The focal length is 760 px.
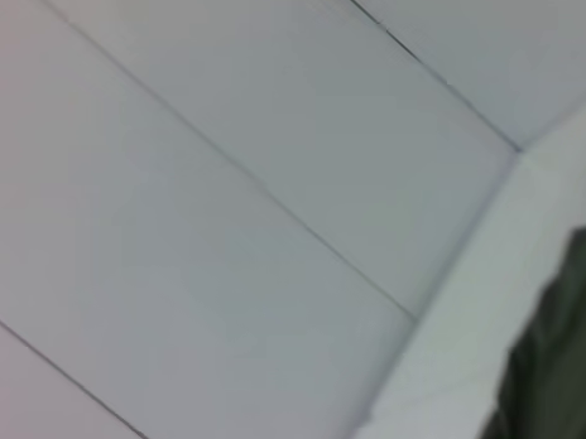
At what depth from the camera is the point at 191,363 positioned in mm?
1012

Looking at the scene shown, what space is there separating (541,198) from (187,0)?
0.594 metres

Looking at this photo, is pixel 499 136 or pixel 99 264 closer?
pixel 99 264

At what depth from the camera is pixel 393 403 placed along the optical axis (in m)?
0.997

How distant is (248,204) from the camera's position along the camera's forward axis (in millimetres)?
1106

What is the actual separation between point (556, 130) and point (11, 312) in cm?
84.6

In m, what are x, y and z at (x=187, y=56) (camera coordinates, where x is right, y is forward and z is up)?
(-0.155, 1.149, 0.241)

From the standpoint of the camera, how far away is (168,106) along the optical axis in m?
1.120

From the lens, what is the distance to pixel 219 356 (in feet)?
3.365

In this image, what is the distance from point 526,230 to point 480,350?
223 millimetres

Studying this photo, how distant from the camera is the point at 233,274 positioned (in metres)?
1.069

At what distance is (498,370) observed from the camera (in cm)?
77.3

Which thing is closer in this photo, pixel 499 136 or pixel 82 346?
pixel 82 346

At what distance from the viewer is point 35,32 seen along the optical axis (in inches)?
43.09

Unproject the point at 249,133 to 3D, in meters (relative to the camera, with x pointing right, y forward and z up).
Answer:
(-0.064, 1.142, 0.128)

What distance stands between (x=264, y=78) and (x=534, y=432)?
720 millimetres

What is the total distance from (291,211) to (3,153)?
397mm

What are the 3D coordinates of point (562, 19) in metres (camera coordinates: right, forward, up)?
(0.383, 1.099, 0.284)

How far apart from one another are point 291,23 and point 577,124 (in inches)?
18.18

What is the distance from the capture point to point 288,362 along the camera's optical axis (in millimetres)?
1051

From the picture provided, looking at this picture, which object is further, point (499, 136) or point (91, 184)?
point (499, 136)
